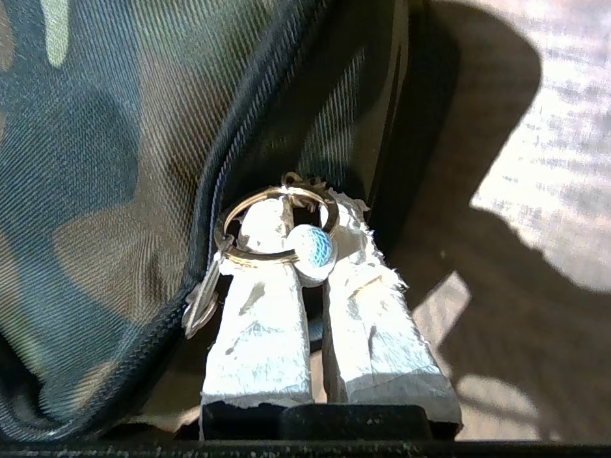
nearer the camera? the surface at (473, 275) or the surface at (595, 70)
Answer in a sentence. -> Of the surface at (473, 275) and the surface at (595, 70), the one in front from the camera's view is the surface at (595, 70).
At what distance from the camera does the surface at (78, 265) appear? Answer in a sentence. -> Seen from the camera, the surface at (78, 265) lies at a depth of 15 cm.
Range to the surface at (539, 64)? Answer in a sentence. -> Relative to the camera, the surface at (539, 64) sits at a depth of 21 cm.
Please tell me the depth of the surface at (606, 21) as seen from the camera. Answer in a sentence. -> From the lens, the surface at (606, 21) is about 20 cm away.
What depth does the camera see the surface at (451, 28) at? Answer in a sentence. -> In camera coordinates, the surface at (451, 28) has a depth of 23 cm.
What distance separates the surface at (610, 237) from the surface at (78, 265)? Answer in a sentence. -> The real-world distance between the surface at (610, 237) and the surface at (78, 265) is approximately 23 cm.
